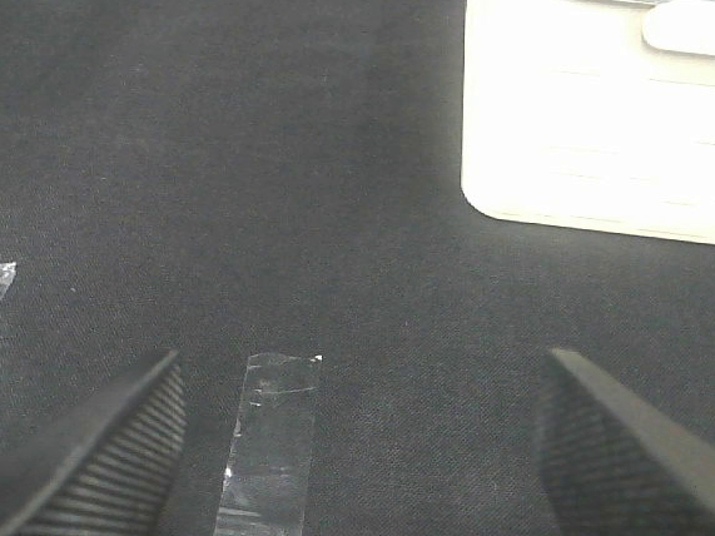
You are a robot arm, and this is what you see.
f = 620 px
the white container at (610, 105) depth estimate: 36.0 cm
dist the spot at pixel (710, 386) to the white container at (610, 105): 18.2 cm
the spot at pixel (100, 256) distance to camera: 42.7 cm
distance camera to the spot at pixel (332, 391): 37.8 cm
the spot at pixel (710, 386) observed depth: 39.0 cm
